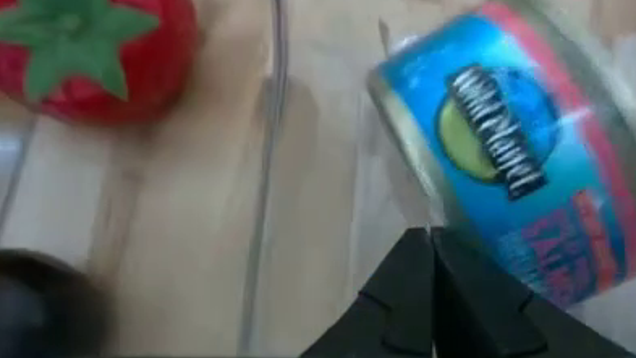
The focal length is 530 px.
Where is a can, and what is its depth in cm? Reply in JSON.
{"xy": [505, 104], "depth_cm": 11.0}
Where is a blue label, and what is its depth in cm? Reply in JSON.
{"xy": [510, 144], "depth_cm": 10.9}
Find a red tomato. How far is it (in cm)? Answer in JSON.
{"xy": [84, 28], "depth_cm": 15.3}
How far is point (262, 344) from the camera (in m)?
0.18
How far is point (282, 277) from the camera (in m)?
0.19
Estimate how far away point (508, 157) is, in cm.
10.9
